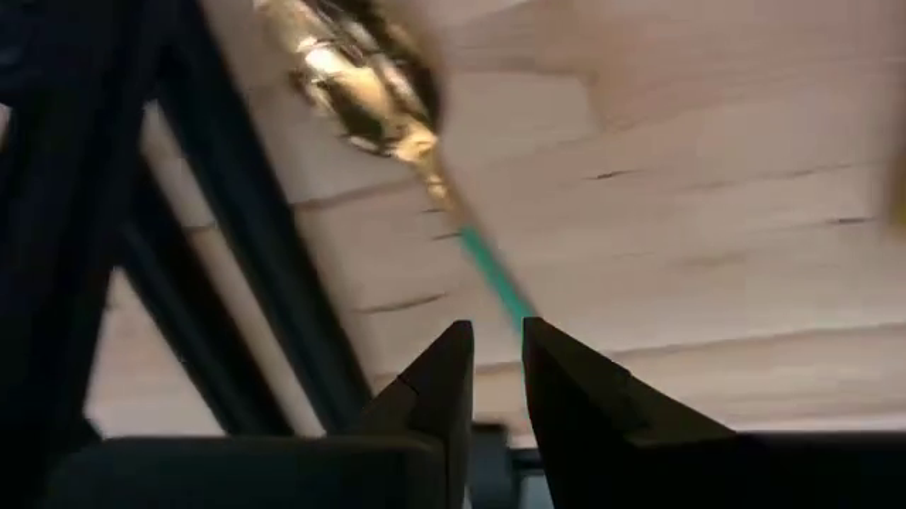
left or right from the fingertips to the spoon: Left.
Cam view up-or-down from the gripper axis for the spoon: Up.
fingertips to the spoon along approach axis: 2.4 inches.
